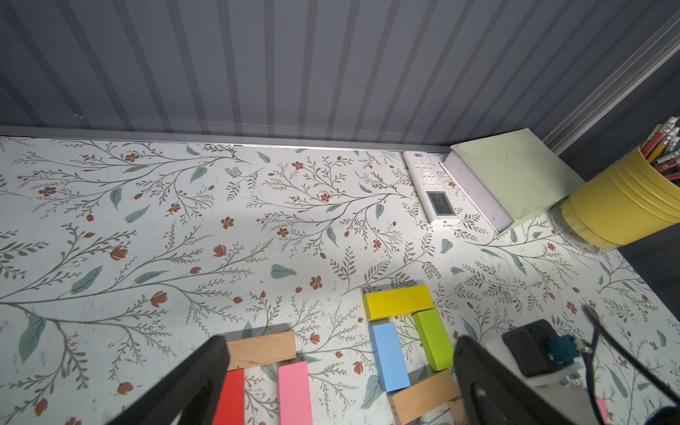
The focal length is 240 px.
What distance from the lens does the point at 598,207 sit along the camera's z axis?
399 millimetres

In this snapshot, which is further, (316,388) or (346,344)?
(346,344)

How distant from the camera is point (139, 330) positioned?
240 mm

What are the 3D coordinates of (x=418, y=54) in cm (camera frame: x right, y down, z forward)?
(13.1, -24.4, 39.6)

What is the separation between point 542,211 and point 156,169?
0.666 meters

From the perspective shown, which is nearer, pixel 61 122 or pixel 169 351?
pixel 169 351

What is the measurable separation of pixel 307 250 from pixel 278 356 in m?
0.124

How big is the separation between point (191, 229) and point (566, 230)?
63.7cm

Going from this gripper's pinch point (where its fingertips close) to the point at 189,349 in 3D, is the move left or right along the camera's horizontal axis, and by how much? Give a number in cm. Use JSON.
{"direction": "left", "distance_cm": 15.2}

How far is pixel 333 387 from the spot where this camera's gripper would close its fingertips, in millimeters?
196

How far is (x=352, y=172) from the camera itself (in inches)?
16.90

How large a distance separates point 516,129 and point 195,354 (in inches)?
28.97

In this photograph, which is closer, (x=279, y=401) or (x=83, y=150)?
(x=279, y=401)

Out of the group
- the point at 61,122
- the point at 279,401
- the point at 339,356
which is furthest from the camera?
the point at 61,122

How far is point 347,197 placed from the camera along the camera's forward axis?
1.296ft

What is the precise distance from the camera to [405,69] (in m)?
0.412

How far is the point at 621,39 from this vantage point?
443 millimetres

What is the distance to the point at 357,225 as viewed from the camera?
37.0cm

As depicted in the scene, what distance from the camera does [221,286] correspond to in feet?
0.915

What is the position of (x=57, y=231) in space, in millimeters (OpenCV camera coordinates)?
(-323, 21, 273)

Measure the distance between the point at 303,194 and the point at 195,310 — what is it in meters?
0.200

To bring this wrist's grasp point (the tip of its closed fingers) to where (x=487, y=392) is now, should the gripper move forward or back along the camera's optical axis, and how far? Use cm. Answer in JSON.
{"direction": "back", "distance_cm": 2.1}

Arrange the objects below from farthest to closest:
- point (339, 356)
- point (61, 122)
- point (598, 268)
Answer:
point (598, 268)
point (61, 122)
point (339, 356)

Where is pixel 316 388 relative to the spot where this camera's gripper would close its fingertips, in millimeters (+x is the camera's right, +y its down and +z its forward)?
(-24, 120, 150)

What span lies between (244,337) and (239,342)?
17mm

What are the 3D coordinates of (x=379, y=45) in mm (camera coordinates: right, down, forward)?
(62, -243, 373)

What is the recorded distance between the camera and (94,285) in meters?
0.253
